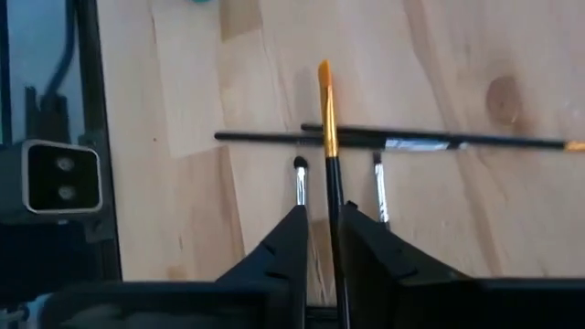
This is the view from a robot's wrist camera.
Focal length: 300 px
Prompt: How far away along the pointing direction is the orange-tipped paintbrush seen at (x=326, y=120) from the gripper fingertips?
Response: 2.5 in

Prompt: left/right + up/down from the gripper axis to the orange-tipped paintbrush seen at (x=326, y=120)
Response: Right: 0.2 in, up: 0.8 in

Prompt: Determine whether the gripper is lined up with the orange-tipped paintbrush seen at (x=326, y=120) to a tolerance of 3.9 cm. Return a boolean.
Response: True

